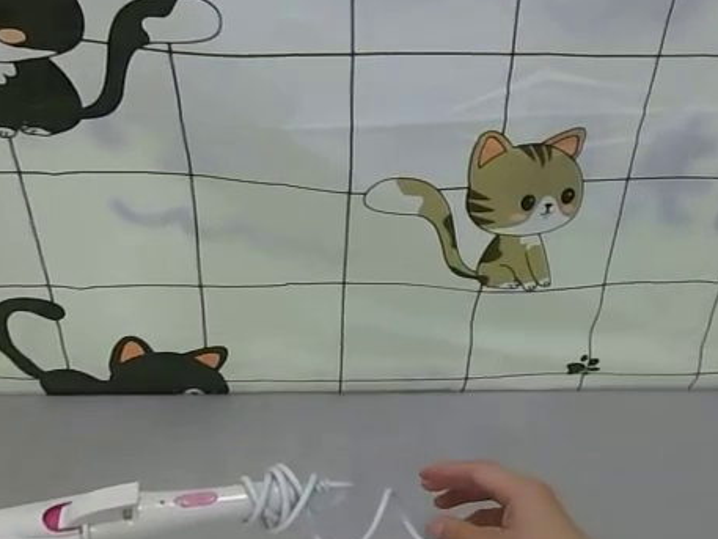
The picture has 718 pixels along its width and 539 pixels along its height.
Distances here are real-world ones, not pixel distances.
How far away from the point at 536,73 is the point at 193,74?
247mm

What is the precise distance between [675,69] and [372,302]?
12.99 inches

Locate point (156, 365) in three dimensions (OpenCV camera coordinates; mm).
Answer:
(-176, 91, 690)

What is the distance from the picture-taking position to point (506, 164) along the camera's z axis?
0.578 metres

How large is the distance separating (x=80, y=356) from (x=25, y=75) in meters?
0.285

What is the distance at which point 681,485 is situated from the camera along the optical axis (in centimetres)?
66.5

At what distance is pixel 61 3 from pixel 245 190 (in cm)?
18.5

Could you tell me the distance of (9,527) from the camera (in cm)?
48.6

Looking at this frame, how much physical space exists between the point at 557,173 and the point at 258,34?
269 millimetres

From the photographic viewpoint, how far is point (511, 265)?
0.638m

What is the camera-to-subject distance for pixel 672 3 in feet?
1.687

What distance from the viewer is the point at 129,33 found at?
47.1cm

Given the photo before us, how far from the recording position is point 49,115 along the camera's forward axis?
526 millimetres

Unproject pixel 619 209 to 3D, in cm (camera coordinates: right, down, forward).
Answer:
(22.6, -5.7, 62.5)

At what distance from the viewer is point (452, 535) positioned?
50.6cm

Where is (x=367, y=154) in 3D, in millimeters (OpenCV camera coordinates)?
(7, -95, 547)

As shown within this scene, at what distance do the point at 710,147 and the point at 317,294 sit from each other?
1.183 ft

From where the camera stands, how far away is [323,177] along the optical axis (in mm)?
553
